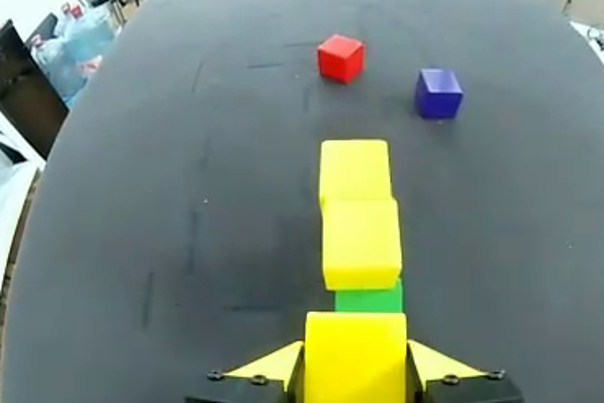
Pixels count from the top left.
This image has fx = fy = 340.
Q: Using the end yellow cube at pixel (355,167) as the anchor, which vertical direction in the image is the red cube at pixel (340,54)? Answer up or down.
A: Up.
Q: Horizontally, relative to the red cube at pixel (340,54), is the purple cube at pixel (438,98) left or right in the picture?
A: Right.
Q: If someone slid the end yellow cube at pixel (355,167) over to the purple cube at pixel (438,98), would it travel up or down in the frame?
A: Up.
